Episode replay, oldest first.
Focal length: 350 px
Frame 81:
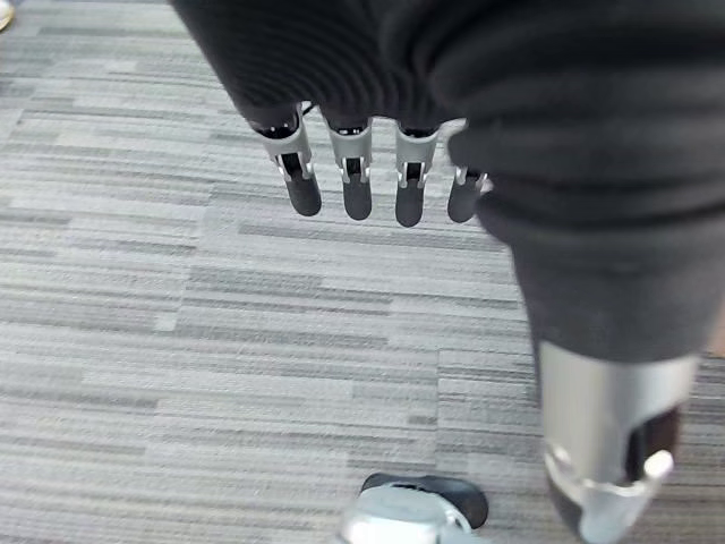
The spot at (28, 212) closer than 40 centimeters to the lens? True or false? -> false
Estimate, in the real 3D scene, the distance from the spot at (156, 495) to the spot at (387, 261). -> 47.2 centimeters or so.
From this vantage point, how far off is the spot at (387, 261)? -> 60.0 centimeters.
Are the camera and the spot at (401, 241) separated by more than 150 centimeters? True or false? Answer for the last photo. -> false
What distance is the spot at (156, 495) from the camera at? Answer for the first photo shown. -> Approximately 48.6 centimeters.
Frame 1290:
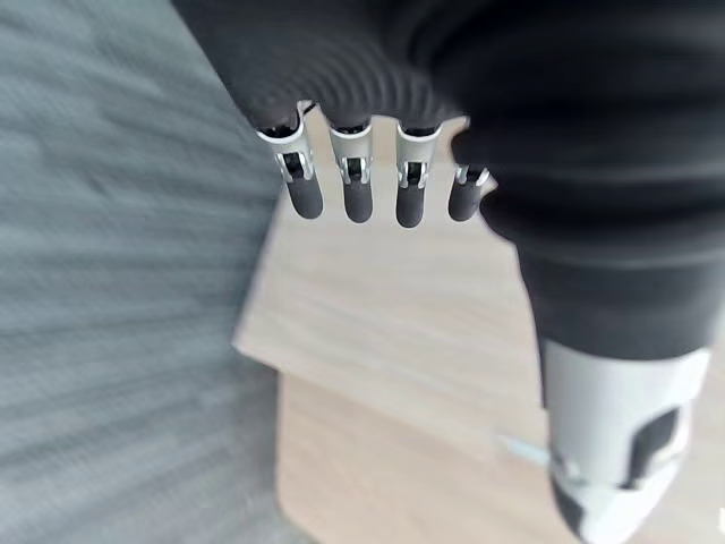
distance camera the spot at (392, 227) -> Estimated at 67.9 centimeters.
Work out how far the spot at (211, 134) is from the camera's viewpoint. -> About 70.1 centimeters.
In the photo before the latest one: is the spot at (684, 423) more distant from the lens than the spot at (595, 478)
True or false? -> true
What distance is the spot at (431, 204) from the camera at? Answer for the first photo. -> That's 63.6 centimeters.
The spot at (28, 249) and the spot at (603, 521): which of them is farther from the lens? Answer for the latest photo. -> The spot at (28, 249).
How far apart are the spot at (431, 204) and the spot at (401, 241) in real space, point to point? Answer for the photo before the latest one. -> Approximately 9.2 centimeters.
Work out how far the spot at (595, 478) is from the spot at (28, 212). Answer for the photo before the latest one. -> I'd say 85.6 centimeters.
